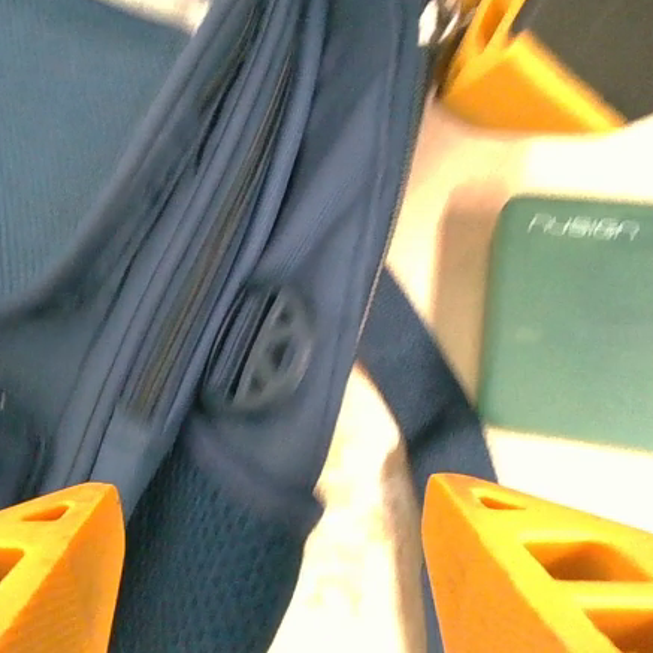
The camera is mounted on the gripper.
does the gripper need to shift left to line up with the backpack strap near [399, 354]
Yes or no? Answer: No.
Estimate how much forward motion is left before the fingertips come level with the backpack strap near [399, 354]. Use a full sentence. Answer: Measured along the approach axis, the fingertips are short of the backpack strap near [399, 354] by 84 mm.
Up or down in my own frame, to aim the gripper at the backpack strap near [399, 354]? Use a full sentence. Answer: In the gripper frame, pointing straight at the backpack strap near [399, 354] requires the gripper to move down.
